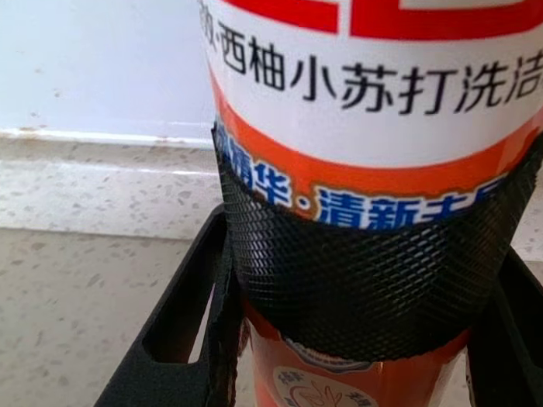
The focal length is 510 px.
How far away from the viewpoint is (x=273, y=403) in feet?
0.39

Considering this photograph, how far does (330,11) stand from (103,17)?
14.6 cm

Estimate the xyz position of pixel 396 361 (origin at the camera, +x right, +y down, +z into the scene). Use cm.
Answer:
(2.3, 2.9, 9.0)

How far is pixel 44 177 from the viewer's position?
21.4 cm

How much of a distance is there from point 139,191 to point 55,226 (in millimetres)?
50

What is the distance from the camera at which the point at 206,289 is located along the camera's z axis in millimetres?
106

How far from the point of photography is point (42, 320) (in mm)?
203

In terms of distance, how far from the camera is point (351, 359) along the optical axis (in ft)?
0.30

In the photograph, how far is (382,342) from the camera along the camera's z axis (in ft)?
0.28

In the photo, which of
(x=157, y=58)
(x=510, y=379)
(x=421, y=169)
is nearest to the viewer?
(x=421, y=169)

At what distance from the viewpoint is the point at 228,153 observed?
8.0 centimetres

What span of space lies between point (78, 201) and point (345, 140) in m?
0.18

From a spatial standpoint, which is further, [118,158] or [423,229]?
[118,158]

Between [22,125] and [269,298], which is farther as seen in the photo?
[22,125]

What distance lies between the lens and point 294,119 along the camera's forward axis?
6.5 centimetres

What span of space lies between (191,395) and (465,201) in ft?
0.17

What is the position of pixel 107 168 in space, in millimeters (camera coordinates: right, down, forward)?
(-66, -14, 208)

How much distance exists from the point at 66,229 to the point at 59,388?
7.8cm

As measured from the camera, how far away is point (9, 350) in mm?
194

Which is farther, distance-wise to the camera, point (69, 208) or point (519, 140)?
point (69, 208)

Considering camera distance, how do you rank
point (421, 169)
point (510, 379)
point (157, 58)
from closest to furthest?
point (421, 169), point (510, 379), point (157, 58)

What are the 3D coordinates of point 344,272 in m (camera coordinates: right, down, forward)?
(0.011, 0.011, 0.078)

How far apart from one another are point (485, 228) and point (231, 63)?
0.04m
